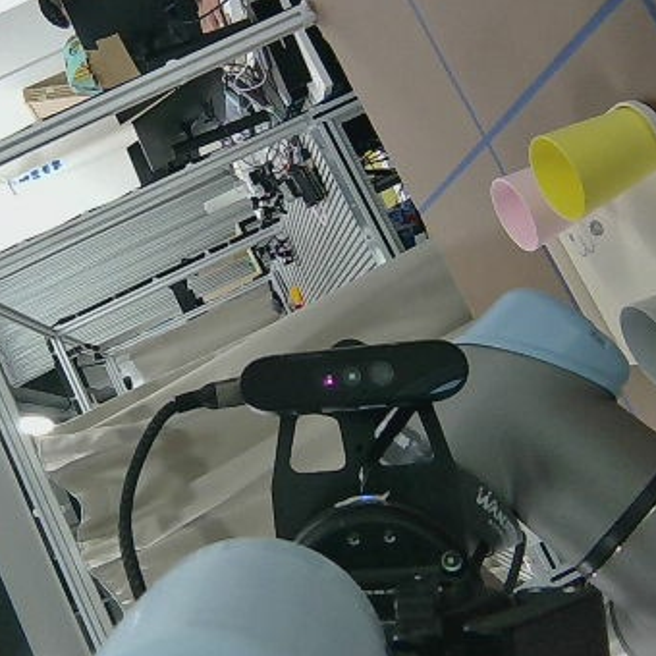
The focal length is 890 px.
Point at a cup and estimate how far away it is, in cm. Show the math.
Pixel: (591, 161)
Opposite edges: (541, 186), (653, 130)
Size in the image = √((653 − 541)² + (186 − 130)²) = 125 px
True size ≈ 9.7 cm
Distance from the camera = focal length × true size ÷ size in the image = 890 × 9.7 ÷ 125 = 69.1 cm
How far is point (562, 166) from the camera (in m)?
0.73
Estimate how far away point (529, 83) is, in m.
0.88
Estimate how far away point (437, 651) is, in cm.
28.0
